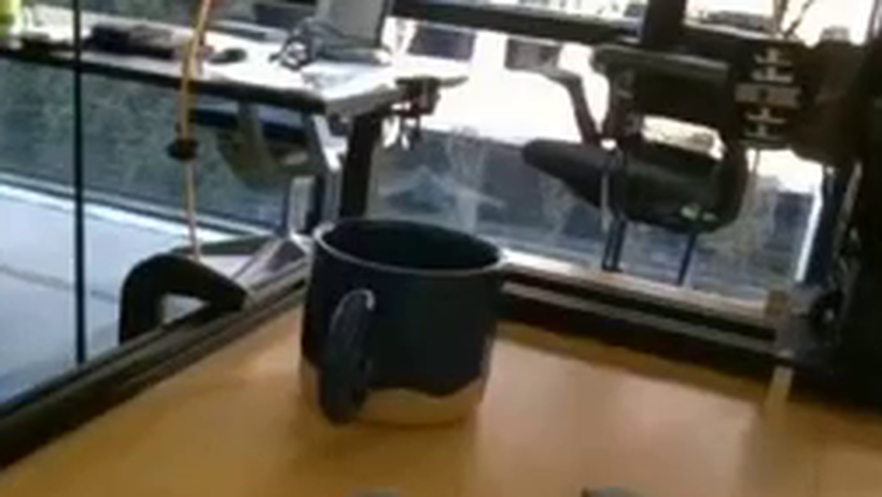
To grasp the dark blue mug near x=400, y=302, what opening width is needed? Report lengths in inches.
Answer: Around 3.9 inches, I'd say.
